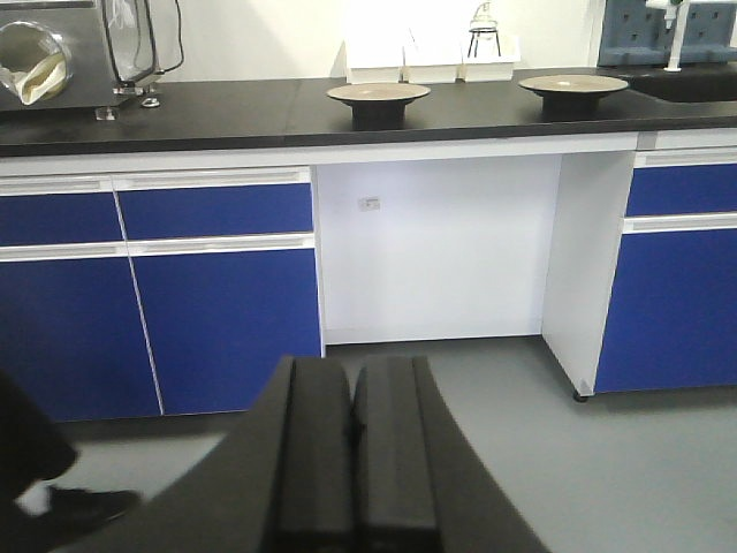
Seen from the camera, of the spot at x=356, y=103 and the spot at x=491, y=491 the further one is the spot at x=356, y=103.
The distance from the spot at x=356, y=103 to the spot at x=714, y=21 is 1.29 m.
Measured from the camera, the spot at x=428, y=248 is 1.63 m away.
